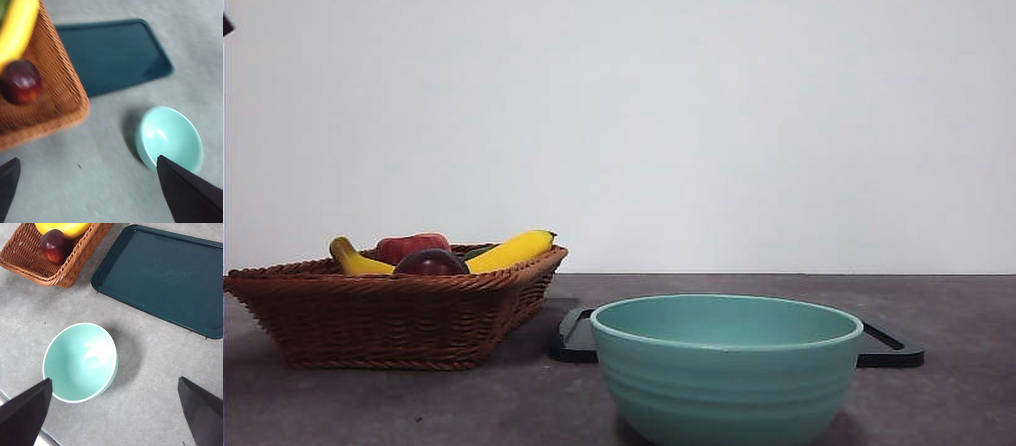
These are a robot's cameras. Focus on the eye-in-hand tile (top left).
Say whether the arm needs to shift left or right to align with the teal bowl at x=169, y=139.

Right, as far as I can tell.

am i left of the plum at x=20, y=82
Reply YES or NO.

NO.

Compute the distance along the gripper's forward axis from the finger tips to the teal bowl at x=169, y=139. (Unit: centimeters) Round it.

Something like 27 centimeters.

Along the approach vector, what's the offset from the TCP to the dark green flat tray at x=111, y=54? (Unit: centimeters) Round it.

The dark green flat tray at x=111, y=54: 36 centimeters.

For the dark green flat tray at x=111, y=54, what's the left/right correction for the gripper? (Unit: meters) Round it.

Close to 0.05 meters right.

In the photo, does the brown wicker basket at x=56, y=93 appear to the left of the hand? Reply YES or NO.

YES.

